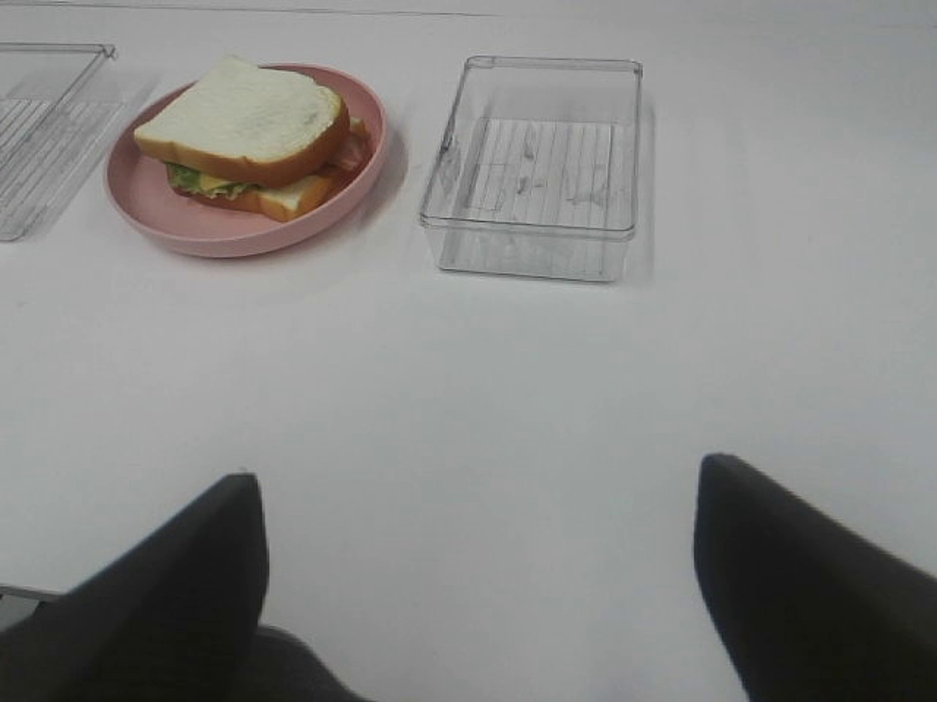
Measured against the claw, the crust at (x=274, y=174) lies left.
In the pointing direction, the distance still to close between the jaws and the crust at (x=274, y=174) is 39.4 centimetres.
